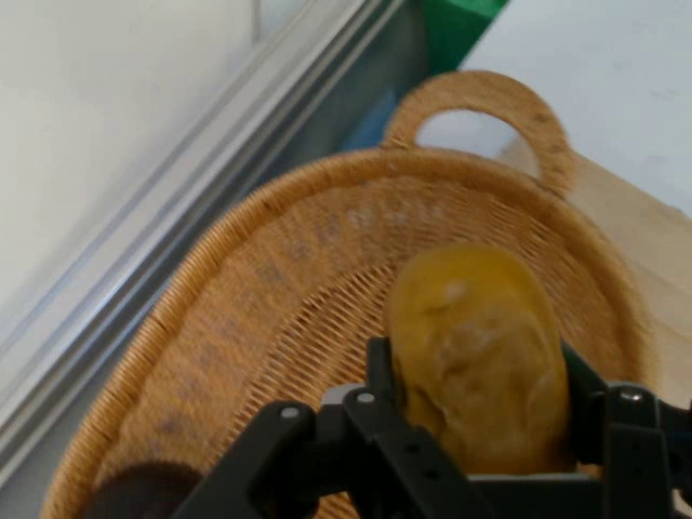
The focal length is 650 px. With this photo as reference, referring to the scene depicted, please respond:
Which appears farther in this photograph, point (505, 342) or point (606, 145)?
point (606, 145)

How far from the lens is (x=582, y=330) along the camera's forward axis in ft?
1.20

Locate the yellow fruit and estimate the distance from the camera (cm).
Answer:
(475, 358), 14.8 cm

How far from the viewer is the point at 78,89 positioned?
1.534 ft

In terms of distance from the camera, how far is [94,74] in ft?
1.55

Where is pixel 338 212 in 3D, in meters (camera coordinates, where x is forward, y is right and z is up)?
(0.415, -0.005, 0.030)

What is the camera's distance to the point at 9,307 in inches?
20.11

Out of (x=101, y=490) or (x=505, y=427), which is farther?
(x=101, y=490)

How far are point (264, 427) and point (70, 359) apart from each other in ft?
1.40

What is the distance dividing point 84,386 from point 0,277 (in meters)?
0.11

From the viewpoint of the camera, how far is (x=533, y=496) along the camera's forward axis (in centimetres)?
10.8

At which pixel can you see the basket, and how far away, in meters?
(271, 325), 0.426 meters

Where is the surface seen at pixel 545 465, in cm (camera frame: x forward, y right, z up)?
(14.8, 4.4, -4.6)

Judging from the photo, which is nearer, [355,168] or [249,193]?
[355,168]

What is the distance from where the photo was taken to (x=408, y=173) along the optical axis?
15.43 inches

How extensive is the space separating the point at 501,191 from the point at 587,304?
78 millimetres

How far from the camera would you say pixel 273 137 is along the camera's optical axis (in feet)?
1.90

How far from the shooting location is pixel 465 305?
0.499 feet

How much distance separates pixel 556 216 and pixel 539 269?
0.04 metres
